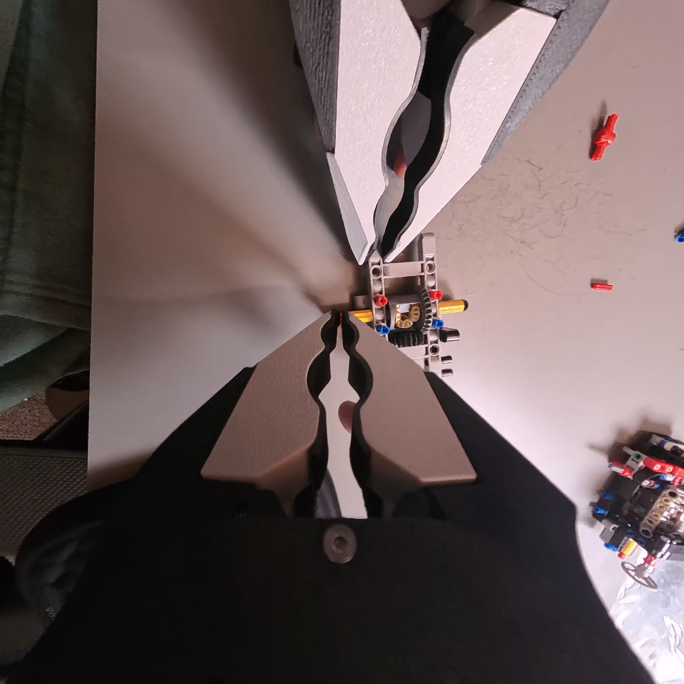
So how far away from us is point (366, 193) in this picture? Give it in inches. 4.7 in.
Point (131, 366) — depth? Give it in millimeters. 159 mm.
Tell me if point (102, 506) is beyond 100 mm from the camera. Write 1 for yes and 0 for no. 1
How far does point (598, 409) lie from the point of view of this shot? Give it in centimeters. 24.4 cm.
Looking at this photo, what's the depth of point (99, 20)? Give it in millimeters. 122 mm.
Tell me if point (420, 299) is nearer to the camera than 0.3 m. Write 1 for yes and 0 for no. 1
